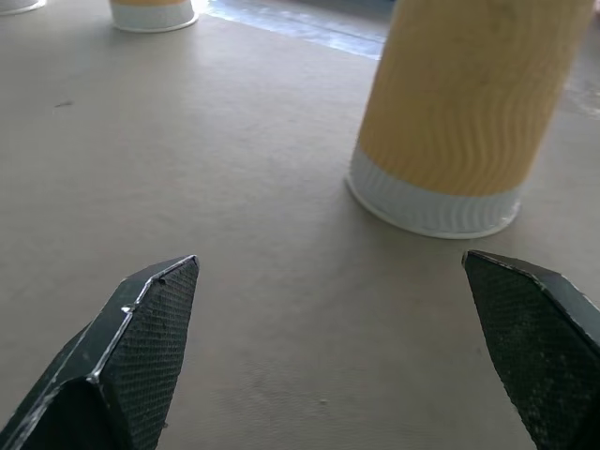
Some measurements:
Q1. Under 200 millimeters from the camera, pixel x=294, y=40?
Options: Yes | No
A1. No

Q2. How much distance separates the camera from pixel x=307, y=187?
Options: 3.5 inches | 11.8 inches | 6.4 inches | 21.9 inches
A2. 6.4 inches

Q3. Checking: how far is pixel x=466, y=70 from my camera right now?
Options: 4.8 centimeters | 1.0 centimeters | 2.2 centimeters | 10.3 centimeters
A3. 10.3 centimeters

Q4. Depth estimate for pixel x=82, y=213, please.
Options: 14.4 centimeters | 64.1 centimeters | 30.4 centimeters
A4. 14.4 centimeters

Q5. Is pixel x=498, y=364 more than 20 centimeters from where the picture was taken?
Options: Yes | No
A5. No

